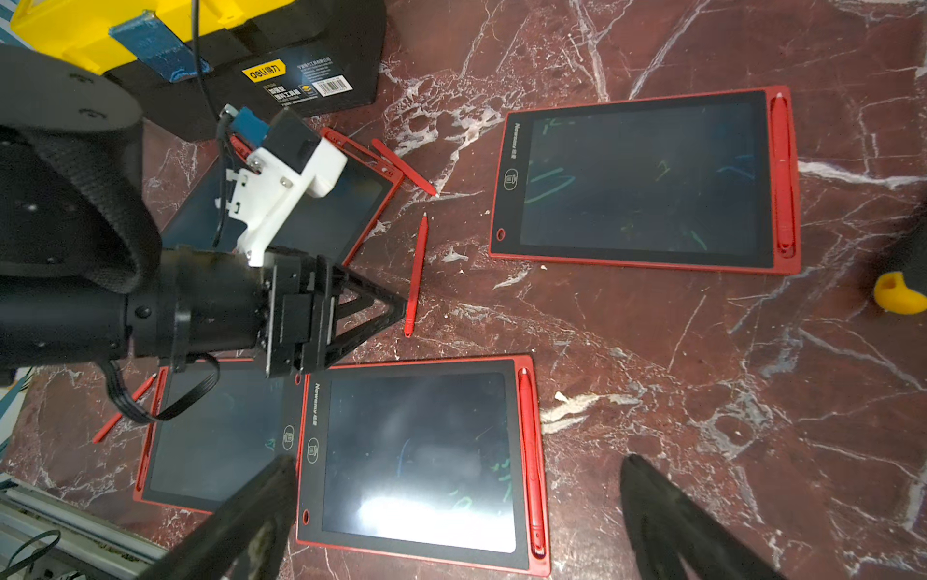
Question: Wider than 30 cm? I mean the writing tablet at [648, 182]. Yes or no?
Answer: no

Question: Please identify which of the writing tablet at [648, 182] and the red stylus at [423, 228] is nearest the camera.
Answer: writing tablet

